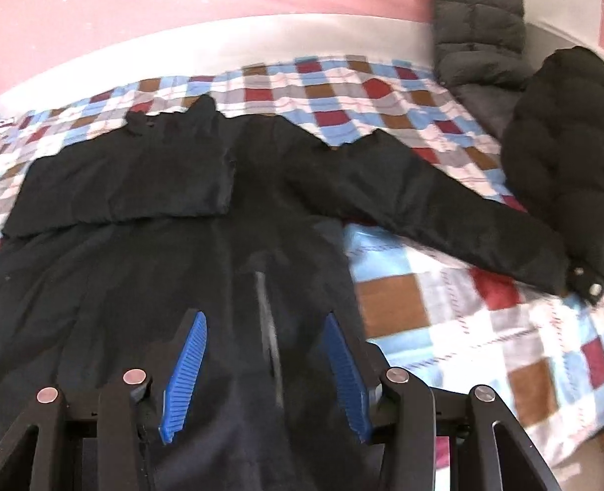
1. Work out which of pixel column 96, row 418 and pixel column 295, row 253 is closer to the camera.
Pixel column 96, row 418
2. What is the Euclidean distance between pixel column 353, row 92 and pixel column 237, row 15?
0.386 m
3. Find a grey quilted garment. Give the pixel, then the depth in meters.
column 479, row 21, 0.633 m
